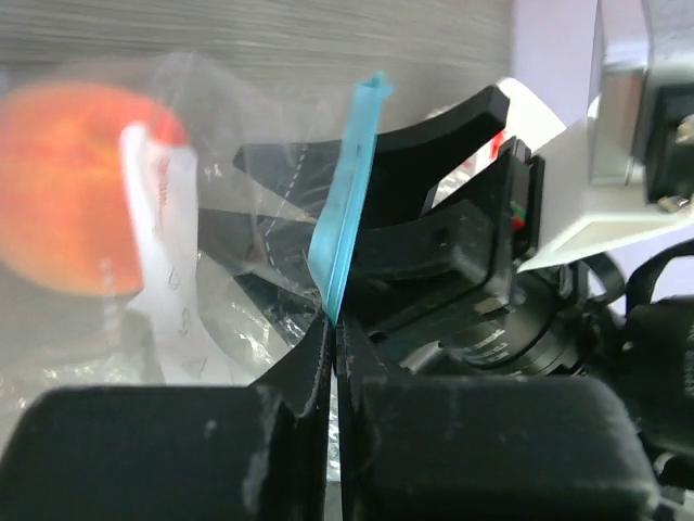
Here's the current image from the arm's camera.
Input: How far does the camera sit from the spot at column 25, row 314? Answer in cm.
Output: Roughly 19.0 centimeters.
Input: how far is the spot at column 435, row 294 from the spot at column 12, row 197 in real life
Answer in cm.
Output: Roughly 18.1 centimeters in a straight line.
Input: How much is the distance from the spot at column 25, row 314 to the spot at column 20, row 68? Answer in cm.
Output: 10.6 centimeters or so.
